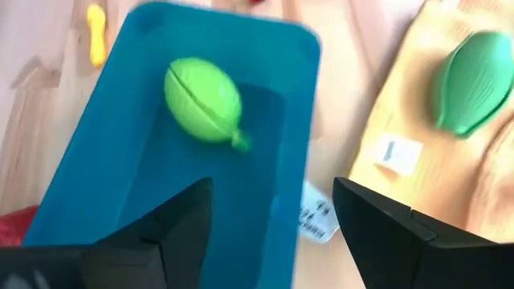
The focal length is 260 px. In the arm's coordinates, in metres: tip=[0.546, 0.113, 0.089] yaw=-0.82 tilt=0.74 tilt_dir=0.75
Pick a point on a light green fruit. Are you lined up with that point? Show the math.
Light green fruit: pixel (203, 99)
Spot straight below the gripper: (270, 213)
Gap right in the picture ≈ -0.045 m
Gap up in the picture ≈ 0.066 m
Picture right, in the arm's axes = (cos(yaw), sin(yaw)) = (cos(-0.82), sin(-0.82)) = (0.682, -0.731)
Picture up, in the arm's axes = (-sin(yaw), cos(yaw)) = (0.731, 0.682)
Move = gap right × picture right + gap up × picture up = -0.045 × (0.682, -0.731) + 0.066 × (0.731, 0.682) = (0.018, 0.078) m
New position = tip + move = (0.546, 0.113) + (0.018, 0.078) = (0.564, 0.191) m
Length of the move = √(0.018² + 0.078²) = 0.080 m
Lined up (within 0.02 m)? 0.080 ≥ 0.02, so no
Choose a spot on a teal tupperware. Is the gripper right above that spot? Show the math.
Teal tupperware: pixel (120, 160)
Spot straight below the gripper: (270, 213)
Gap right in the picture ≈ -0.104 m
Gap up in the picture ≈ 0.032 m
Picture right, in the arm's axes = (cos(yaw), sin(yaw)) = (cos(-0.82), sin(-0.82)) = (0.682, -0.731)
Picture up, in the arm's axes = (-sin(yaw), cos(yaw)) = (0.731, 0.682)
Move = gap right × picture right + gap up × picture up = -0.104 × (0.682, -0.731) + 0.032 × (0.731, 0.682) = (-0.048, 0.098) m
New position = tip + move = (0.546, 0.113) + (-0.048, 0.098) = (0.498, 0.211) m
Length of the move = √((-0.048)² + 0.098²) = 0.109 m
Lined up (within 0.02 m)? 0.109 ≥ 0.02, so no
